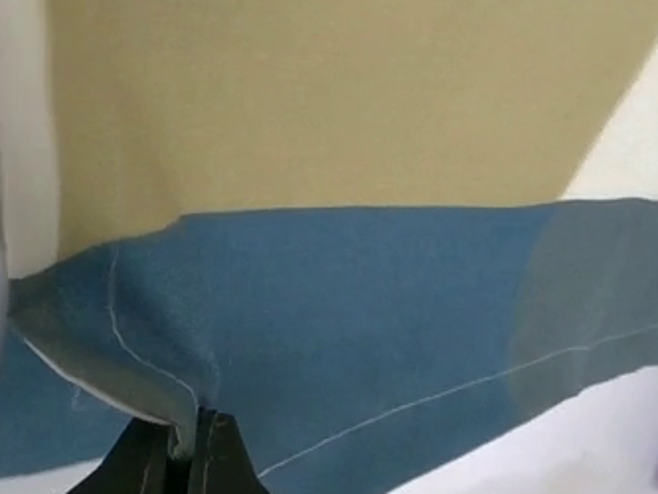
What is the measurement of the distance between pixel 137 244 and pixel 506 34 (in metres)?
0.097

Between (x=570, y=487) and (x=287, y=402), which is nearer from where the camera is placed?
(x=287, y=402)

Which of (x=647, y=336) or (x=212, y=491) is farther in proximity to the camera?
(x=647, y=336)

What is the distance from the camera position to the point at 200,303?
181 mm

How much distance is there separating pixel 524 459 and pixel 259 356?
22.4cm

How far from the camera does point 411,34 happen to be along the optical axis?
174mm

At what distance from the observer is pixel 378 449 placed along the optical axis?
0.915ft

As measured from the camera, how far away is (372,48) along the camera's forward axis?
17.0cm

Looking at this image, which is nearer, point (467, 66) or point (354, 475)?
point (467, 66)

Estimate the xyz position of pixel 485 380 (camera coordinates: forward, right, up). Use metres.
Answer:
(0.297, 0.057, -0.050)

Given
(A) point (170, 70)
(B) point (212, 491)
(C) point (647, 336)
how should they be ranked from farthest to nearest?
(C) point (647, 336)
(A) point (170, 70)
(B) point (212, 491)

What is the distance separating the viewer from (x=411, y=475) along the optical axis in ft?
1.006

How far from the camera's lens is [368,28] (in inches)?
6.55

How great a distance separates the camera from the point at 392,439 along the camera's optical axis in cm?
28.1

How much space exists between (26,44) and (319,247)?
0.092 metres

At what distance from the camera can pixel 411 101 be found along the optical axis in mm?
186

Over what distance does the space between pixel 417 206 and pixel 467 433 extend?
13.9 cm

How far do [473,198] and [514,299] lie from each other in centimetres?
6.1

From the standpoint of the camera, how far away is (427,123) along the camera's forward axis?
19.4 centimetres

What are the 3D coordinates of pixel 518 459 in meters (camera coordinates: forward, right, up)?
(0.381, 0.091, -0.103)

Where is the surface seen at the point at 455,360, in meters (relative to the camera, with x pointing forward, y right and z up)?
(0.273, 0.043, -0.040)

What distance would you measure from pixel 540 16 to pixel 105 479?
0.148 metres

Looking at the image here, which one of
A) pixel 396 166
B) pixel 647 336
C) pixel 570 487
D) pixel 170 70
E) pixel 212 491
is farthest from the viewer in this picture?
pixel 570 487
